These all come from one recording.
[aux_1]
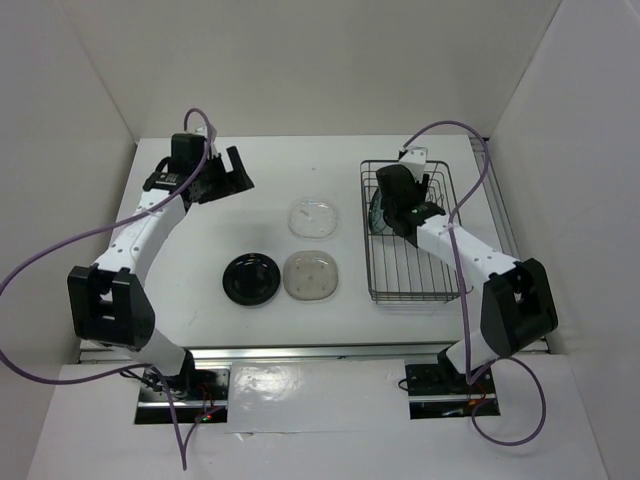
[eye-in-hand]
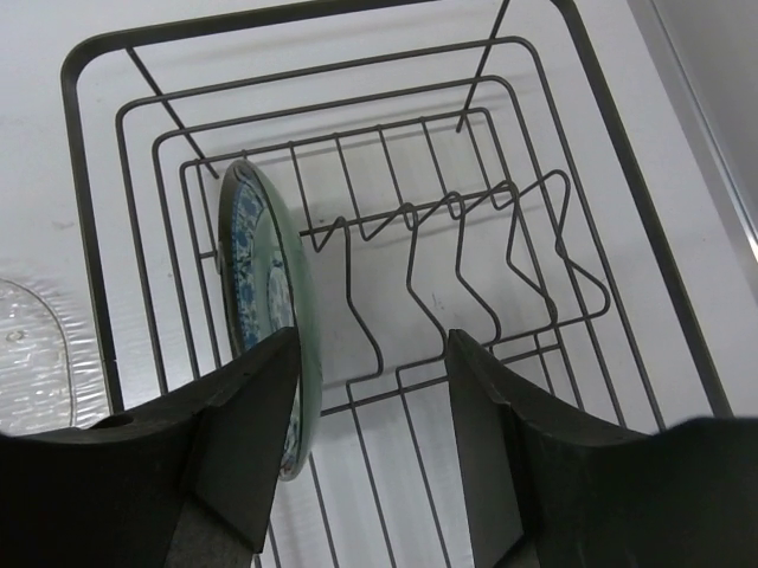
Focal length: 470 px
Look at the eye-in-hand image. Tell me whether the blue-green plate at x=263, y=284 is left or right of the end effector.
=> left
